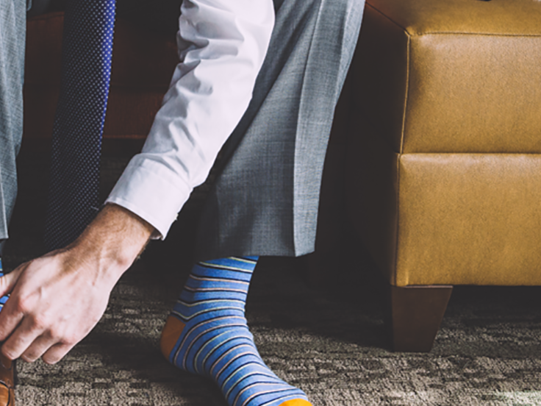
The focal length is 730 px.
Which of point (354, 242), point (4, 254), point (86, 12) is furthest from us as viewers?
point (354, 242)

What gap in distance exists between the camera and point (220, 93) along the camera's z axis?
707 millimetres

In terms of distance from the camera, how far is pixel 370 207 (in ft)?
3.26

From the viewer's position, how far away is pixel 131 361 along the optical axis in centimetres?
88

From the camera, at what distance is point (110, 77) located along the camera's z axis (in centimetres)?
89

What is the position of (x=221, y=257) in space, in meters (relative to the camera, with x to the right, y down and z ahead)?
(-0.06, 0.06, 0.85)

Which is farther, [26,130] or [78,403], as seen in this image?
[26,130]

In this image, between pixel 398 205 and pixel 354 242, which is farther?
pixel 354 242

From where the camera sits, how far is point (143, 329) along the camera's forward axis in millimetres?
964

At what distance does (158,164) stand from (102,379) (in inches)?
12.0

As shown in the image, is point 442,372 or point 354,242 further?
point 354,242

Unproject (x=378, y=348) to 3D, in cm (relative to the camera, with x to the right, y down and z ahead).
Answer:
(13, 18, 98)

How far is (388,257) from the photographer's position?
935mm

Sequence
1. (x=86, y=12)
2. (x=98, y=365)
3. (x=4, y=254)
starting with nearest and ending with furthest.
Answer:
(x=86, y=12) < (x=98, y=365) < (x=4, y=254)

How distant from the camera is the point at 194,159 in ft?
2.26

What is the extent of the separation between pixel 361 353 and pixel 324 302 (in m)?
0.15

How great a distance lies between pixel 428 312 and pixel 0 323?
56 centimetres

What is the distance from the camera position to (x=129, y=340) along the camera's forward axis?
0.93 m

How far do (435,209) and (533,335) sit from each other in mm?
265

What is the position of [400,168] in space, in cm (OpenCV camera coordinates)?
(15, -4, 90)

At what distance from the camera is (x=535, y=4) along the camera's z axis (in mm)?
945

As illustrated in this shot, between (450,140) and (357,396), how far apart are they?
12.4 inches

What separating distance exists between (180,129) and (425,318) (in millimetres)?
444
